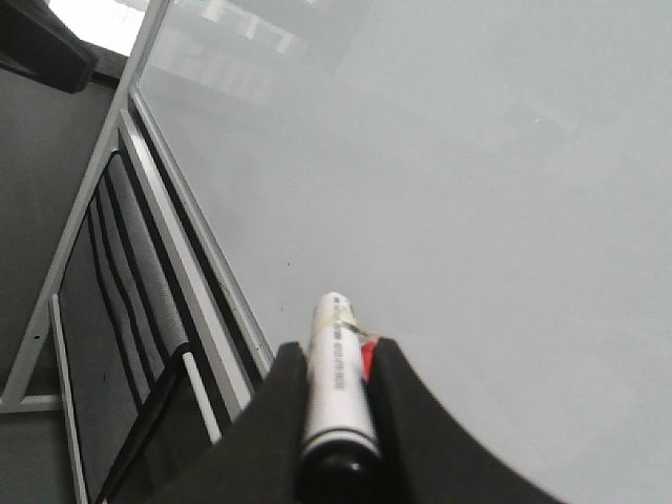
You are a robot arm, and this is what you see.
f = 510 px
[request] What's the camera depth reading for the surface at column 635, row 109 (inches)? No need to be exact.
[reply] 9 inches.
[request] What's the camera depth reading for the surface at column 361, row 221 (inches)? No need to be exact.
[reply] 14 inches.
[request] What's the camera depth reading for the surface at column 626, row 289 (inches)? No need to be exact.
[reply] 9 inches.
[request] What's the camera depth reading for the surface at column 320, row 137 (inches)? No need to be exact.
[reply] 16 inches.
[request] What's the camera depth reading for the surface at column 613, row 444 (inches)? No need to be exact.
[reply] 9 inches.
